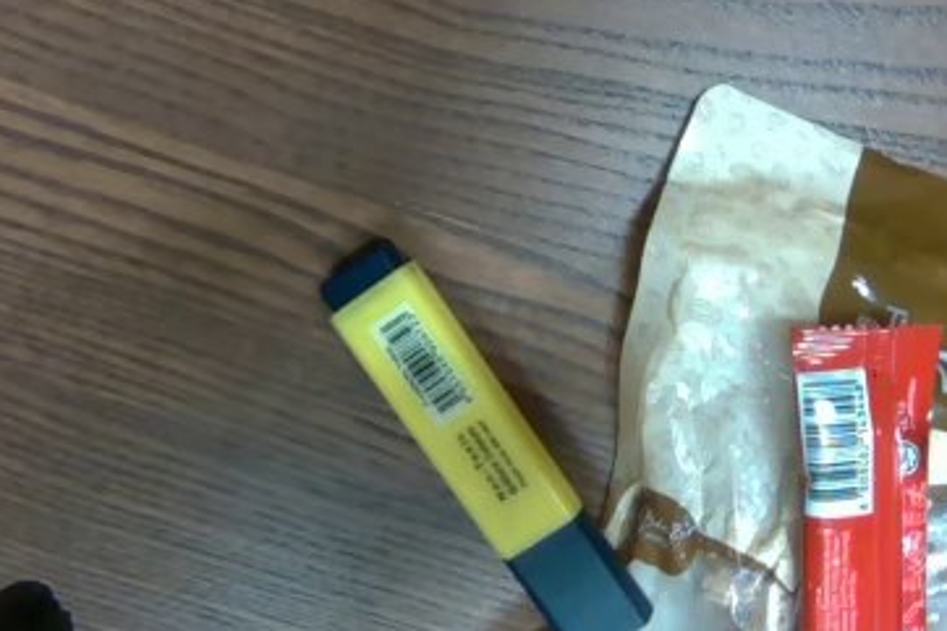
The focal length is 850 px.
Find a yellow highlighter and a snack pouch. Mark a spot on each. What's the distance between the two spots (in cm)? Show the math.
Yellow highlighter: at (396, 325), depth ≈ 20.4 cm
Snack pouch: at (809, 234), depth ≈ 20.2 cm
Offset in the image plane ≈ 10.1 cm
Depth offset = 20.4 - 20.2 = 0.2 cm
Distance = sqrt(offset in the image plane^2 + depth offset^2) = sqrt(10.1^2 + 0.2^2) = 10.1 cm
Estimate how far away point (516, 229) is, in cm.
21.6
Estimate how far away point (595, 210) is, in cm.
21.5
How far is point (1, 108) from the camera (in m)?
0.207
